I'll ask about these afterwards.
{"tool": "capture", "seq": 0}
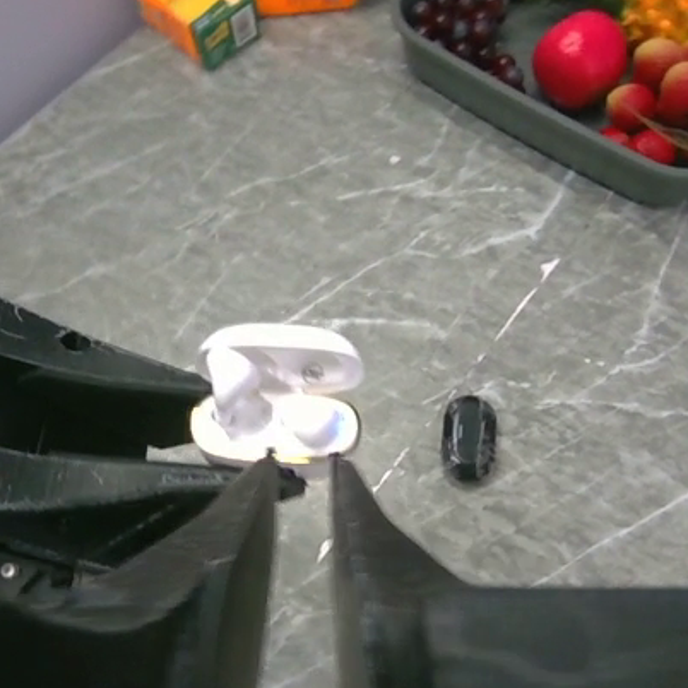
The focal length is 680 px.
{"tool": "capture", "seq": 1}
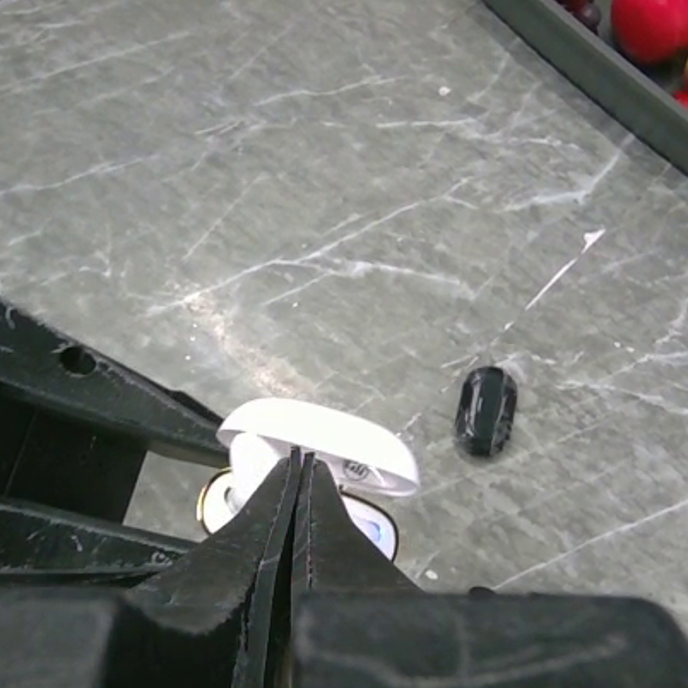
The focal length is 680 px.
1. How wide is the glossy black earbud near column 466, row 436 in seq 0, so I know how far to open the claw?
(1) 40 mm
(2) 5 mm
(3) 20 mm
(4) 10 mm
1
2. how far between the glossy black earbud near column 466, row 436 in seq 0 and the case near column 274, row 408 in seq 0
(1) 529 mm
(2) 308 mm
2
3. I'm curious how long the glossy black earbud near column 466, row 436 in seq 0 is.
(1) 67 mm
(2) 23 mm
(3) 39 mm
1
